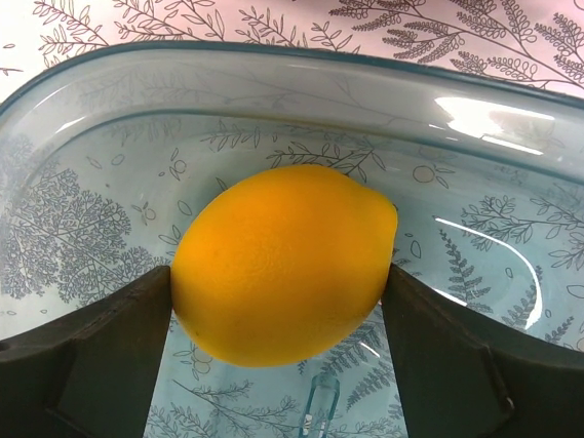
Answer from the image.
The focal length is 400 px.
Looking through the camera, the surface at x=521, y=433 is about 6 cm away.
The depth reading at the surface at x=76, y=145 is 18 cm.
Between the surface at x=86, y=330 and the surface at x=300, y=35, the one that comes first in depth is the surface at x=86, y=330.
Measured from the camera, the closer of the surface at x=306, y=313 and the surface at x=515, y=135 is the surface at x=306, y=313.
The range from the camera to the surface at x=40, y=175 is 19 cm.
